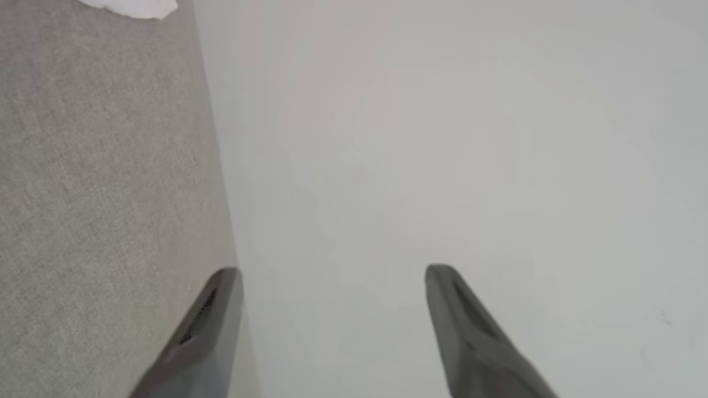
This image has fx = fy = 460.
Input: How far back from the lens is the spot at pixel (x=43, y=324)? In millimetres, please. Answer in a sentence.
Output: The camera is 175 mm from the spot at pixel (x=43, y=324).
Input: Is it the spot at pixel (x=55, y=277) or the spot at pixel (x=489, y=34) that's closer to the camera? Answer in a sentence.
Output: The spot at pixel (x=55, y=277) is closest.
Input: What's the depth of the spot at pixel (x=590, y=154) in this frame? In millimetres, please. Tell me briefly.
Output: 527 mm from the camera.
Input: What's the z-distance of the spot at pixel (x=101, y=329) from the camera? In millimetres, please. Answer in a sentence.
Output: The camera is 211 mm from the spot at pixel (x=101, y=329).
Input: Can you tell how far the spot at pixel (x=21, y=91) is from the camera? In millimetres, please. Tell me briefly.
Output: Maybe 169 mm.
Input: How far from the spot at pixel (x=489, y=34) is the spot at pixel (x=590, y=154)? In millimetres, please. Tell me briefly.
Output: Around 182 mm, point to point.
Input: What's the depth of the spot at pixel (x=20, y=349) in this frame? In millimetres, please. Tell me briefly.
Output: 165 mm or so.
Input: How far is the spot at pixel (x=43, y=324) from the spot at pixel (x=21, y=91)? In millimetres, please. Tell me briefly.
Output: Straight line: 91 mm.
